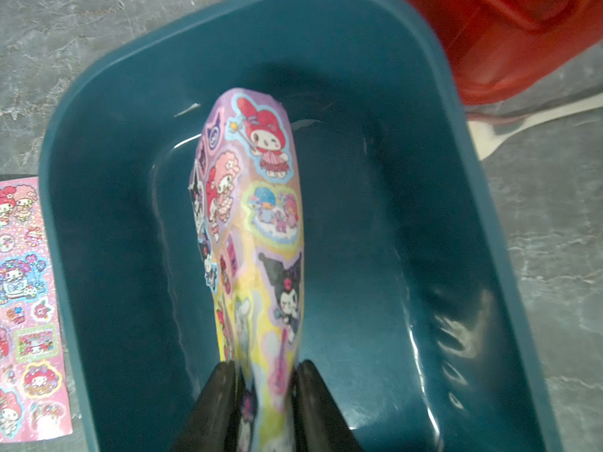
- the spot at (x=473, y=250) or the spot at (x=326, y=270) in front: The spot at (x=473, y=250).
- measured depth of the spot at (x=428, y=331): 6.0 inches.
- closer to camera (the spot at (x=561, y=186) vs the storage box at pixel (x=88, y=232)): The storage box at pixel (x=88, y=232).
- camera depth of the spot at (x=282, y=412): 2.9 inches.
